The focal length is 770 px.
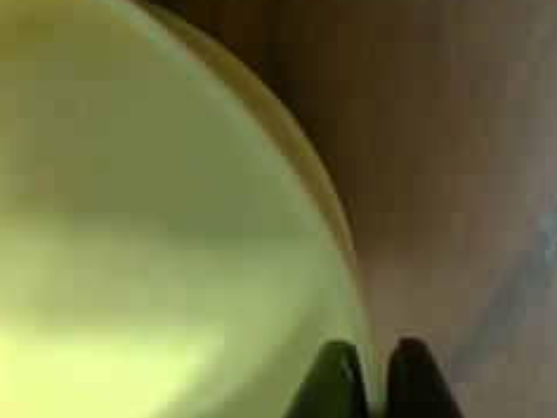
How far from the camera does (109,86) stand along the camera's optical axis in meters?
0.117

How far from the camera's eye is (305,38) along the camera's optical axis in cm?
11.1

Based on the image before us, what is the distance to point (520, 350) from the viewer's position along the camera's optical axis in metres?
0.121

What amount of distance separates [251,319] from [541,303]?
0.046 metres

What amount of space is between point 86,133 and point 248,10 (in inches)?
1.24

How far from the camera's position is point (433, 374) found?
0.086 m

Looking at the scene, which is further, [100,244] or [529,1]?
[100,244]

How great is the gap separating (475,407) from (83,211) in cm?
7.0

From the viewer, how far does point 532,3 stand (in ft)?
0.334

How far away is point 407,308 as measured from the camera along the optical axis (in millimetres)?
122

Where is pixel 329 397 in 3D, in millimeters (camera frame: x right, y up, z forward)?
(6, -20, 83)

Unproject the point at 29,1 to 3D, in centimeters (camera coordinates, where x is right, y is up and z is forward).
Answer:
(-3.6, 3.0, 11.3)

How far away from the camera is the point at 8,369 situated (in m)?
0.140

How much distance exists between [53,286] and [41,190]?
0.017m

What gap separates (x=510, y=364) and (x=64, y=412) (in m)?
0.076

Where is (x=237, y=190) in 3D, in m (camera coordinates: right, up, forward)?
(-0.006, 0.003, 0.118)

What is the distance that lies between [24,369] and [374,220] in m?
0.066

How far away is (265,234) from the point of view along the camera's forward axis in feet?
0.393

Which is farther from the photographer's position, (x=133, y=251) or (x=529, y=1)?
(x=133, y=251)

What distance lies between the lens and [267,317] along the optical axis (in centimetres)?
12.5
